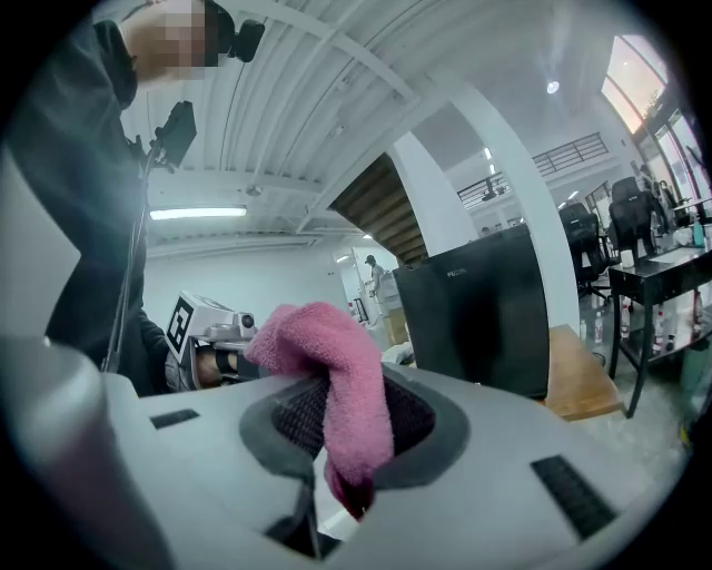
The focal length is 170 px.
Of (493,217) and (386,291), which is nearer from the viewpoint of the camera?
(386,291)

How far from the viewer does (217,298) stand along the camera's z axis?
2.469 meters

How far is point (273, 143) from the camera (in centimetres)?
140.1

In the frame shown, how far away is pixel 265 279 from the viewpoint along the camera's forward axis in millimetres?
3088

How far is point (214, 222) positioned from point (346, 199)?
7.483 ft

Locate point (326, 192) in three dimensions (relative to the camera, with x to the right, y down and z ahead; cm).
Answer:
(-37.8, -127.1, 221.0)

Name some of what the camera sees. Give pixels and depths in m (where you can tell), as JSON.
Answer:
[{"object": "fridge", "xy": [477, 316], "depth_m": 0.389}, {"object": "pink cloth", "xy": [333, 379]}]

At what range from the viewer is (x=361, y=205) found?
108.45 inches

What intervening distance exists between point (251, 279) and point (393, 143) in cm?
313.7

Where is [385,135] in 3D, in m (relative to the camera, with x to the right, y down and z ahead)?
(0.337, -1.531, 1.418)

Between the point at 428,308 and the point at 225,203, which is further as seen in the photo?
the point at 225,203

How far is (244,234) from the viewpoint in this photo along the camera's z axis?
2.943 m

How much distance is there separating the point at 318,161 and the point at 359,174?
0.563 m

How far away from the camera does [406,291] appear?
0.538m

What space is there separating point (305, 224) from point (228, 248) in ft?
5.011

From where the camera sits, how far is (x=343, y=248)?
4.488m

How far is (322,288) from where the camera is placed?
3856 millimetres

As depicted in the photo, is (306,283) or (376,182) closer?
(376,182)
